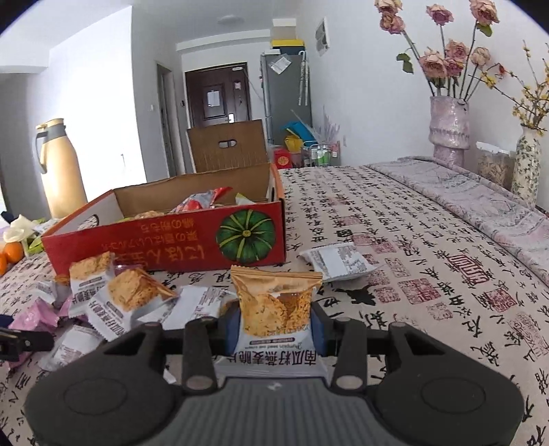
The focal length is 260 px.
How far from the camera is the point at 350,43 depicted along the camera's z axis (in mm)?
1261

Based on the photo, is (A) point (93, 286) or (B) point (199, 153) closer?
(A) point (93, 286)

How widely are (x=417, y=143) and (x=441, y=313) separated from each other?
3.351 feet

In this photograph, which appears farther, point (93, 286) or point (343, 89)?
point (343, 89)

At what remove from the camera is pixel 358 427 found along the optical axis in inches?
1.60

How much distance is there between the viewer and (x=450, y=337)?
6.05 inches

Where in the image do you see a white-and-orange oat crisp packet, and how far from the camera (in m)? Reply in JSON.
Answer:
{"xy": [275, 302], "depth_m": 0.128}

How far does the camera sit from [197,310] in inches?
7.56

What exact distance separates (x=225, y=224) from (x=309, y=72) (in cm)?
309.9

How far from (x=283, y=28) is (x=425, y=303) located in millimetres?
4118

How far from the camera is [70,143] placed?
1.786ft

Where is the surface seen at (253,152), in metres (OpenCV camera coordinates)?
(-0.111, -0.488, 1.246)

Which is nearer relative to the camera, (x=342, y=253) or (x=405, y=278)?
(x=405, y=278)

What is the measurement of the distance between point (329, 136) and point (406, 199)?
6.743 feet

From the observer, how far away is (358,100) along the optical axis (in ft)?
4.705

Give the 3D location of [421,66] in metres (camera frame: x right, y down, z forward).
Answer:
(0.354, -0.439, 0.424)

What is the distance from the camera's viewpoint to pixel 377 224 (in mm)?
346

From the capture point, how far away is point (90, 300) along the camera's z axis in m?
0.177
